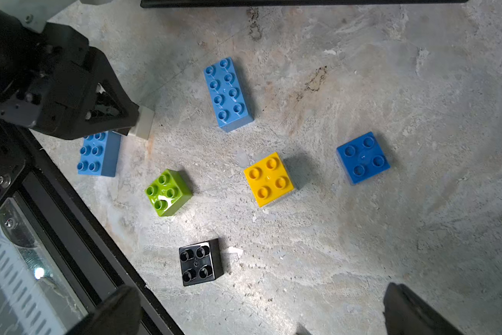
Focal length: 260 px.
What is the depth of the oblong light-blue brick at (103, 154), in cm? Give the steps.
Actual span ≈ 4.0 cm
Endpoints: (80, 150), (118, 157)
Span in pixels = √((118 - 80)² + (157 - 150)²) = 39 px
Depth = focal length × actual span / span in pixels = 260 × 4.0 / 39 = 26.7 cm
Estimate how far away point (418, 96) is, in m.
0.223
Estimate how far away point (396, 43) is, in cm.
23.3
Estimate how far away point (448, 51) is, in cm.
22.2
